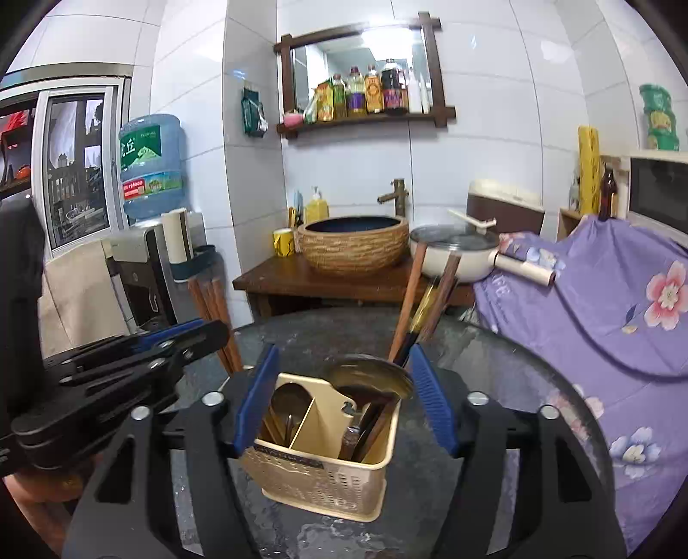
the point at (313, 364) camera range: 45.8 centimetres.
how much farther the point at (386, 222) is than the point at (487, 431): 95.1 centimetres.
estimated depth of the point at (374, 204): 112.3 centimetres.
est. distance the point at (487, 431) to the point at (301, 437): 17.8 centimetres.
estimated depth of the point at (451, 148): 93.6 centimetres.
distance the point at (374, 204) to the point at (451, 148): 41.9 centimetres.
